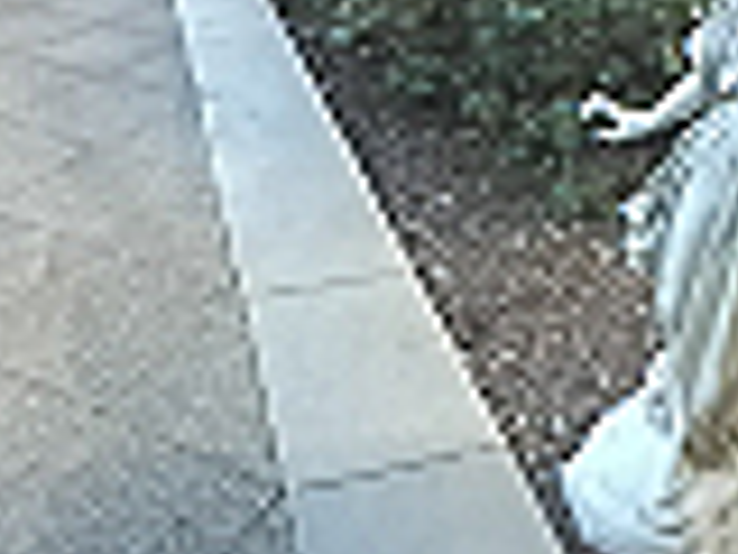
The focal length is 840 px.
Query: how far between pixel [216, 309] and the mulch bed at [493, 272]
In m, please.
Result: 0.69 meters
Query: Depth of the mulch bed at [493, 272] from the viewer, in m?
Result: 2.15 meters
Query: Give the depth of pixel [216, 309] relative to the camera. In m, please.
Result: 2.08 meters
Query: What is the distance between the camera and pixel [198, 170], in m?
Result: 2.53 meters
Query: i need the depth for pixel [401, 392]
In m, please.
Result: 1.84 meters
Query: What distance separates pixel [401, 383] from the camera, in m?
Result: 1.86 meters
